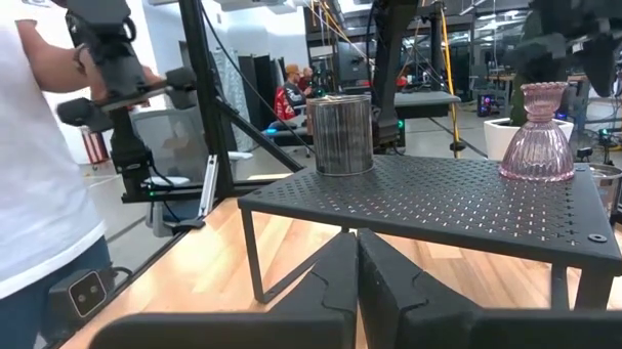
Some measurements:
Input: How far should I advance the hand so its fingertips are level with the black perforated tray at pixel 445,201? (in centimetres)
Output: 18.1 centimetres.
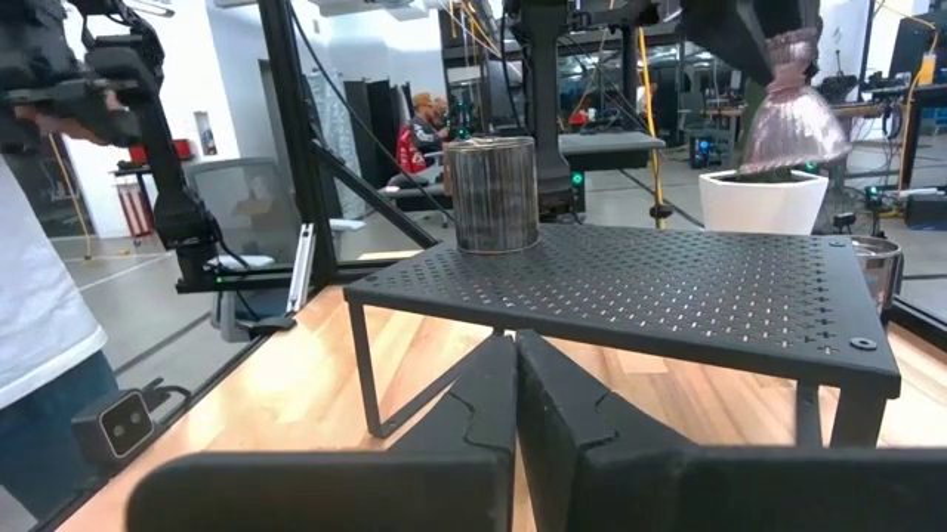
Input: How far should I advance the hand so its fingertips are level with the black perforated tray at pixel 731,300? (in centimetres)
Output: 15.3 centimetres.
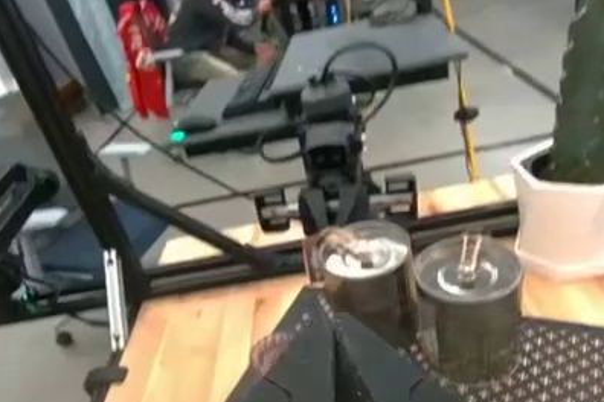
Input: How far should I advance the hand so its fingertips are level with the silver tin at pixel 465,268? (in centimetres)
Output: 24.0 centimetres.
